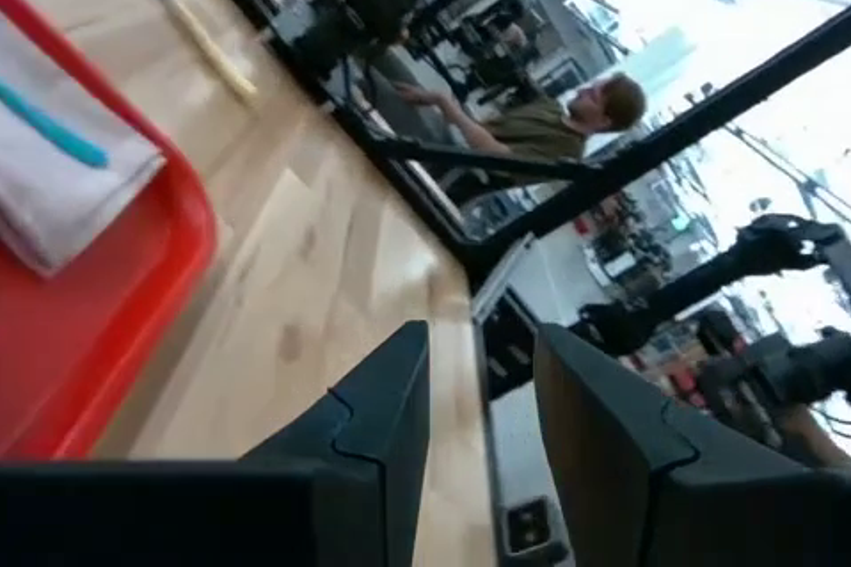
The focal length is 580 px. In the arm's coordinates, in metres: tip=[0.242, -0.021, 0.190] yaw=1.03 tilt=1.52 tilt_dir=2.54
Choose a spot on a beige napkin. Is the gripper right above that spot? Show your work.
Beige napkin: at (48, 199)
Spot straight below the gripper: below the image
Offset right in the image ≈ -0.100 m
Offset up in the image ≈ 0.165 m
Image right, in the arm's axes = (cos(yaw), sin(yaw)) = (cos(1.03), sin(1.03)) = (0.515, 0.857)
Image up, in the arm's axes = (-sin(yaw), cos(yaw)) = (-0.857, 0.515)
Move = offset right × image right + offset up × image up = -0.100 × (0.515, 0.857) + 0.165 × (-0.857, 0.515) = (-0.193, -0.001) m
Target = tip + move = (0.242, -0.021) + (-0.193, -0.001) = (0.049, -0.022) m
Length of the move = √((-0.193)² + (-0.001)²) = 0.193 m
Lined up (within 0.02 m)? 0.193 ≥ 0.02, so no
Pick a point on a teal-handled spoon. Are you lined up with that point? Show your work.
Teal-handled spoon: at (68, 141)
Spot straight below the gripper: below the image
Offset right in the image ≈ -0.123 m
Offset up in the image ≈ 0.217 m
Image right, in the arm's axes = (cos(yaw), sin(yaw)) = (cos(1.03), sin(1.03)) = (0.515, 0.857)
Image up, in the arm's axes = (-sin(yaw), cos(yaw)) = (-0.857, 0.515)
Move = offset right × image right + offset up × image up = -0.123 × (0.515, 0.857) + 0.217 × (-0.857, 0.515) = (-0.249, 0.006) m
Target = tip + move = (0.242, -0.021) + (-0.249, 0.006) = (-0.007, -0.015) m
Length of the move = √((-0.249)² + 0.006²) = 0.249 m
Lined up (within 0.02 m)? 0.249 ≥ 0.02, so no
